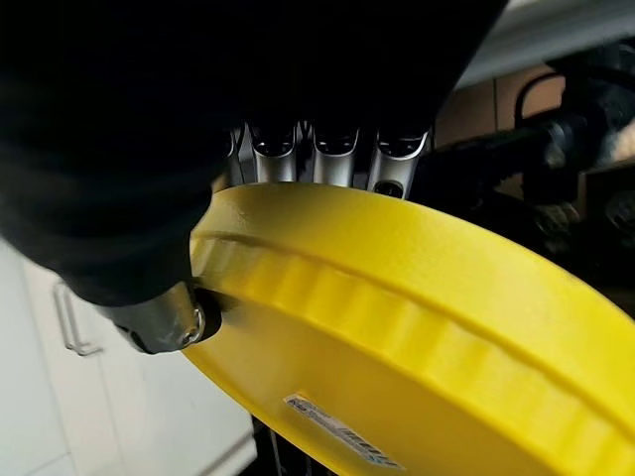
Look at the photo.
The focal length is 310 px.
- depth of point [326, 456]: 23.4cm.
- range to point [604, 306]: 6.5cm.
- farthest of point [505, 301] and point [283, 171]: Point [283, 171].
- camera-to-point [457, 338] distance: 6.1cm.
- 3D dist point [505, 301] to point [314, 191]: 5.0cm.
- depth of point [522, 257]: 6.5cm.
